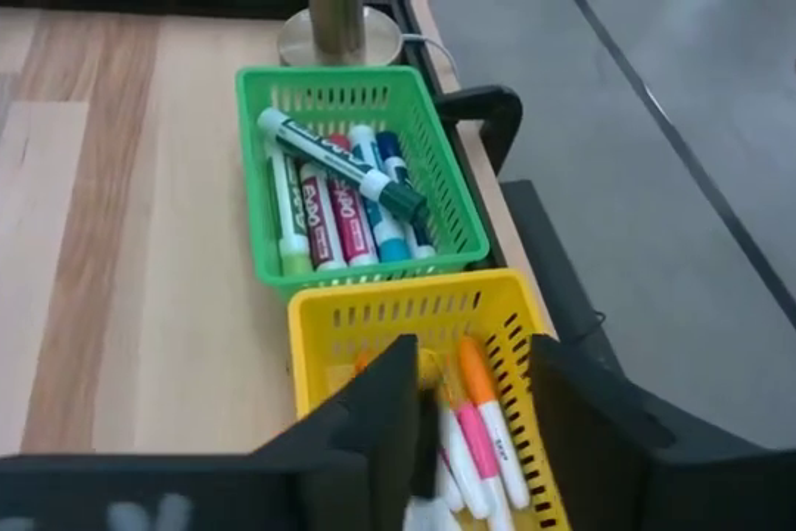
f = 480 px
Which way to the green bin near 348,174 from the tool tip, left or right?
A: left
B: right
Answer:
A
How much do the fingers need to go left or right to get in line with the yellow bin near 382,313?
A: left 1.3 in
B: right 1.3 in
Answer:
A
How far does the hand have to reach forward to get level with the yellow bin near 382,313?
A: 1.3 in
B: 2.4 in
C: 0.7 in
D: 4.5 in
Answer:
D
What is the depth gap between the gripper fingertips and the green bin near 348,174, along the approach direction only?
A: 7.3 in
B: 3.8 in
C: 14.2 in
D: 27.4 in
Answer:
A
Where does the green bin near 348,174 lie vertically with respect to the gripper's line of approach, according to the wrist camera?
Answer:
Up 0.3 in
